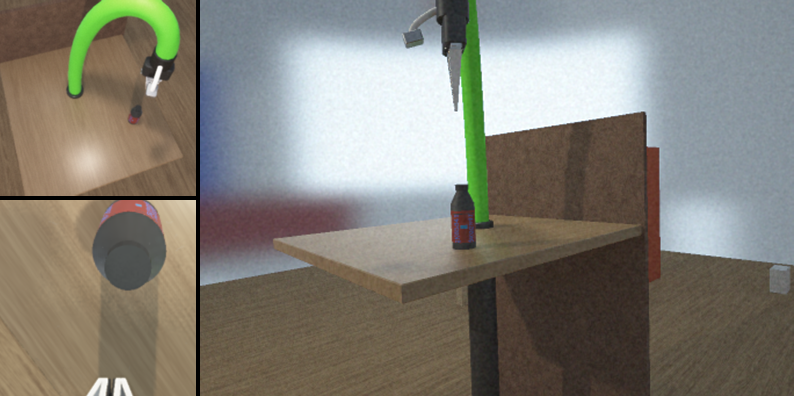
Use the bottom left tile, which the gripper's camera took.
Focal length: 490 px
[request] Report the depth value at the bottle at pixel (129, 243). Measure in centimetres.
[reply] 31.1
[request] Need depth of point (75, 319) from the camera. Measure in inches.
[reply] 18.8
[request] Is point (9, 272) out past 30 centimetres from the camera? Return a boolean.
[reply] True
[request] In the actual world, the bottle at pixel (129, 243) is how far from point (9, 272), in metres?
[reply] 0.188
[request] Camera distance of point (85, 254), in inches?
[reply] 18.0
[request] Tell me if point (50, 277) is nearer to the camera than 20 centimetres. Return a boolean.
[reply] False
